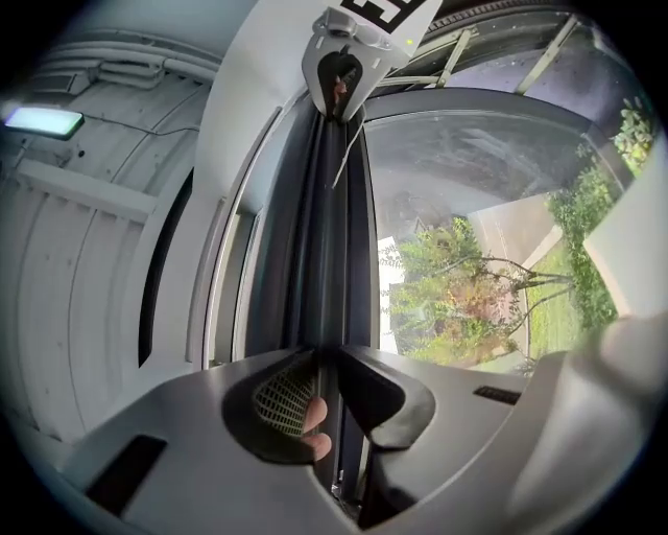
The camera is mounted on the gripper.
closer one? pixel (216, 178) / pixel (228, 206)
Pixel (228, 206)
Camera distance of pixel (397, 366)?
0.069 meters
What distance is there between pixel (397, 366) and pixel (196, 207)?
0.927 meters
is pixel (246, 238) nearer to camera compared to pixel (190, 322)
No
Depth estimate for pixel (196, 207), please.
0.595 meters
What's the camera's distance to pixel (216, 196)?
0.643 meters
